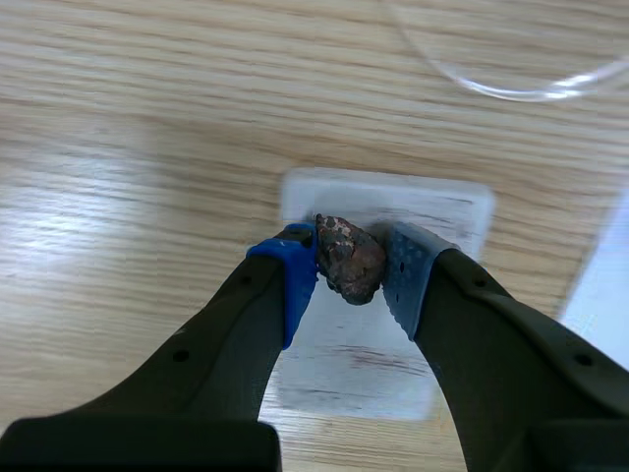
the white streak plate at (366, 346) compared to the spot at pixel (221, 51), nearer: the spot at pixel (221, 51)
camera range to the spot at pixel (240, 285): 0.10 m
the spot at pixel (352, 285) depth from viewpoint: 0.13 m
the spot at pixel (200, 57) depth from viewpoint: 0.11 m
